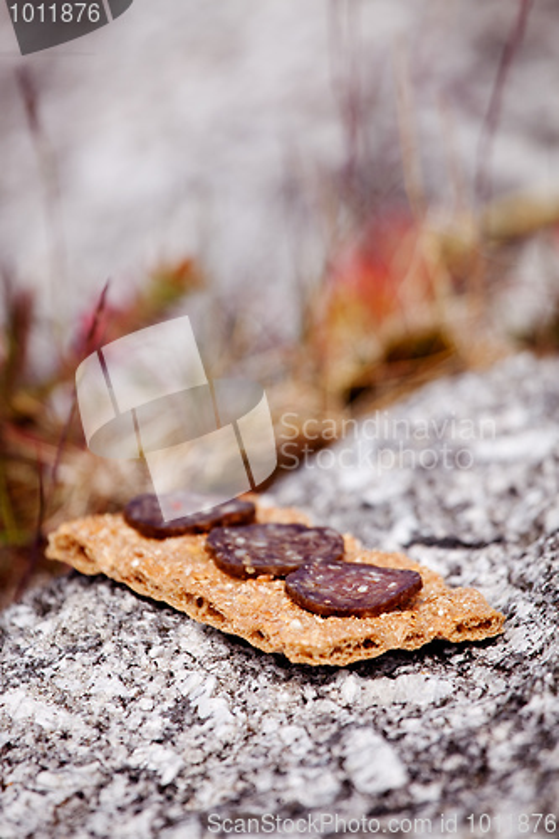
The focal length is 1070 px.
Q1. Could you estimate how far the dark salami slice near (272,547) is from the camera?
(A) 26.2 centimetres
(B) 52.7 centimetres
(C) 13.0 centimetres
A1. A

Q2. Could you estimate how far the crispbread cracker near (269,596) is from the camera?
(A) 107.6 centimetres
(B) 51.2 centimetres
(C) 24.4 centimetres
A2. C

